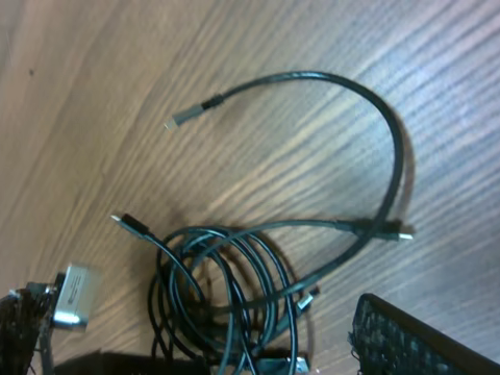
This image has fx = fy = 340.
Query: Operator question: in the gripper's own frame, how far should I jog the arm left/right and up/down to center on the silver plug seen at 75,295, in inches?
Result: Left: 3 inches and down: 4 inches
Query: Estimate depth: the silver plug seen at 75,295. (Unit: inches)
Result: 9 inches
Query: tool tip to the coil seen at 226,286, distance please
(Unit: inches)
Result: 7 inches
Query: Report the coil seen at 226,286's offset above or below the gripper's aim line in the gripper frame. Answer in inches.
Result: Down: 4 inches
